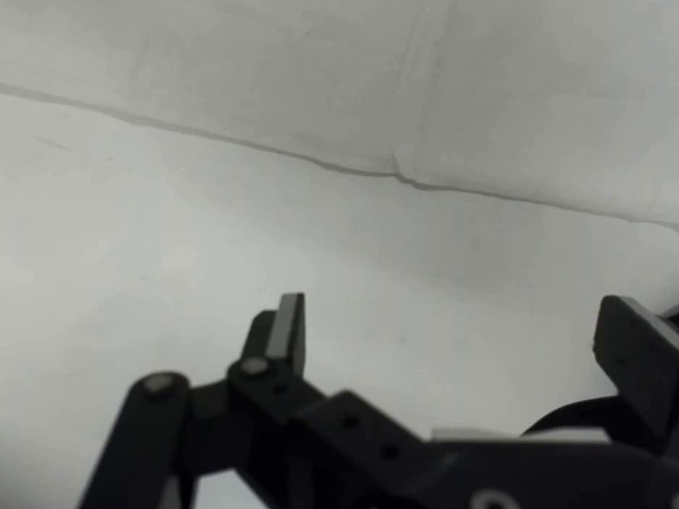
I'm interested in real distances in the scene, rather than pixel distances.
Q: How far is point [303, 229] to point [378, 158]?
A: 0.067 m
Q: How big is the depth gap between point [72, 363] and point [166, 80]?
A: 0.070 m
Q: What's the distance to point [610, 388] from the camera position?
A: 0.404 m
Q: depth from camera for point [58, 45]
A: 0.299 m
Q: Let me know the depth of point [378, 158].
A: 0.330 m
